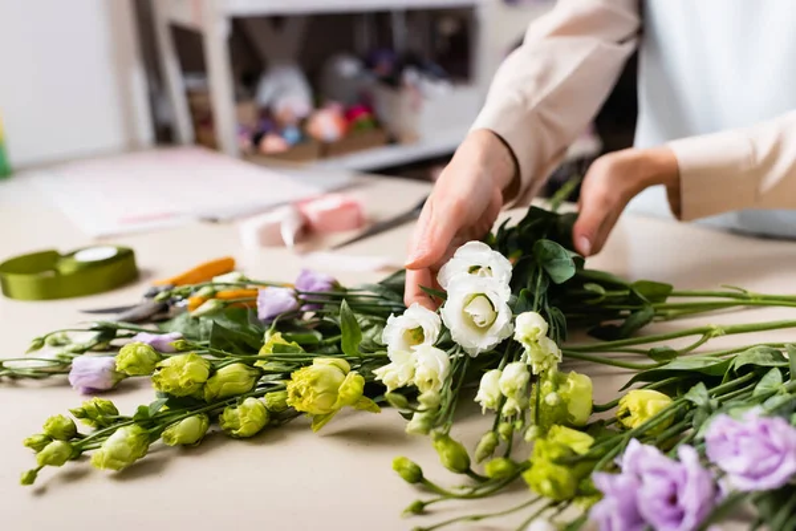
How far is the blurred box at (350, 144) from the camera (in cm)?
149.8
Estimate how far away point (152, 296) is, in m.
0.65
